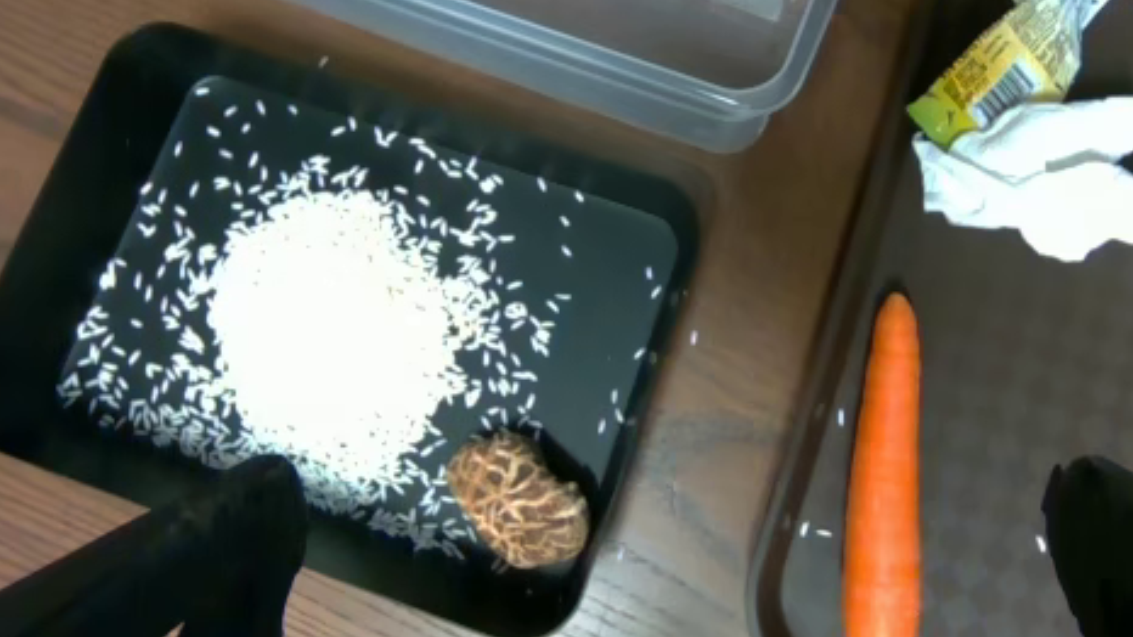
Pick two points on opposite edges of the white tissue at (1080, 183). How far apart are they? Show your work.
Real span: about 6.0 cm
Opposite edges: (1061, 105), (1097, 247)
Span in the image = sqrt((1097 - 1061)^2 + (247 - 105)^2) = 146 px
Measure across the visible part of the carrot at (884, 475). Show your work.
Real span: about 2.6 cm
Opposite edges: (852, 475), (917, 475)
Span in the image = 917 - 852 = 65 px
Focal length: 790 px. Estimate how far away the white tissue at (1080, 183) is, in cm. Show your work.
Distance = focal length * real span / span in the image = 790 * 6.0 / 146 = 32.5 cm
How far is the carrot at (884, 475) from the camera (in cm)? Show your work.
Distance = focal length * real span / span in the image = 790 * 2.6 / 65 = 31.6 cm
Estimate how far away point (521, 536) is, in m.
0.310
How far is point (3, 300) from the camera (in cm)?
32.6
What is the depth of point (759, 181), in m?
0.360
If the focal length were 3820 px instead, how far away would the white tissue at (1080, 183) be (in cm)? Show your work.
Distance = focal length * real span / span in the image = 3820 * 6.0 / 146 = 157.0 cm
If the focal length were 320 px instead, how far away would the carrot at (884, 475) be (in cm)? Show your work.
Distance = focal length * real span / span in the image = 320 * 2.6 / 65 = 12.8 cm
